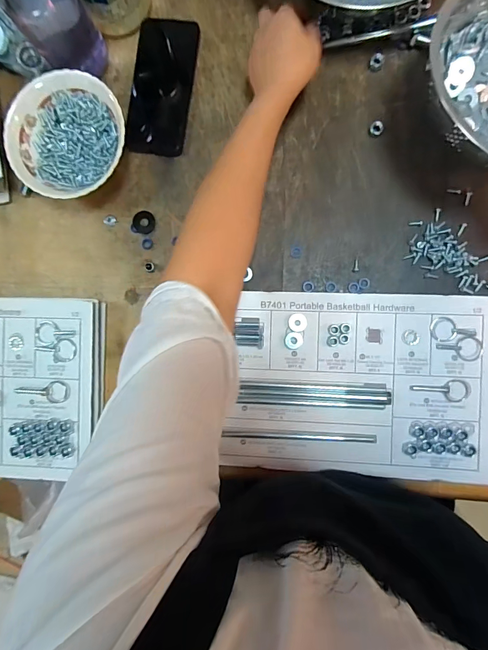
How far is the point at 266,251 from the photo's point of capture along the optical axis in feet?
1.48

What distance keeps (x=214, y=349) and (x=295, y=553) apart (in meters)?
0.15

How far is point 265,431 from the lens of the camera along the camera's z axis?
45.6 cm

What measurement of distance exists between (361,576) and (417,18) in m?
0.58

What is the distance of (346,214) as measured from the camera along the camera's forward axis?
44.6cm

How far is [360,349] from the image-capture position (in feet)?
1.45

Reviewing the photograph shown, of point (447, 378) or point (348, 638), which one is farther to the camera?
point (447, 378)

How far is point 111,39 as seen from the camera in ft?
1.56

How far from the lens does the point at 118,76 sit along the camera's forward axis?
46.8cm

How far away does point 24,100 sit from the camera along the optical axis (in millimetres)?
430

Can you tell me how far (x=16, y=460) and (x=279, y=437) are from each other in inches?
13.23

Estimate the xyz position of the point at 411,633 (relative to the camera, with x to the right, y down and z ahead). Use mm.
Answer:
(88, 162, 185)

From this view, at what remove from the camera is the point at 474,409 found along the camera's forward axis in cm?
43.0

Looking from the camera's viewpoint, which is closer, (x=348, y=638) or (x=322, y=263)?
(x=348, y=638)

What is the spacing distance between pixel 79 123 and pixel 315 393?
45.5 centimetres

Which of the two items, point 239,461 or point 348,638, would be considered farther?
point 239,461

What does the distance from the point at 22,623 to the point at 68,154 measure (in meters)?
0.48

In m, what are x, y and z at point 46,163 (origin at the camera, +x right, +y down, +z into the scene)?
(-0.252, -0.206, 0.449)

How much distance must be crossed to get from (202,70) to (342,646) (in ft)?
1.89

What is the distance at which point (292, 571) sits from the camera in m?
0.21

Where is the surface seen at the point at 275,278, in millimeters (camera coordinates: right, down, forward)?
(40, -59, 450)
